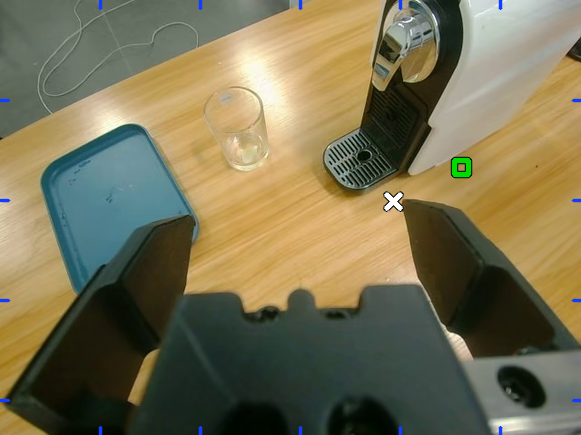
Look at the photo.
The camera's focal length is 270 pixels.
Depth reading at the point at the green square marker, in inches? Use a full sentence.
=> Relative to the camera, the point at the green square marker sits at a depth of 14.8 in.
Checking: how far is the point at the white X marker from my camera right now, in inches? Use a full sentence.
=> The point at the white X marker lies at roughly 14.3 in from the camera.
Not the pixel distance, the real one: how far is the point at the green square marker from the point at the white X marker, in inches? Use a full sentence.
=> The vector from the point at the green square marker to the point at the white X marker has a length of 4.4 in.
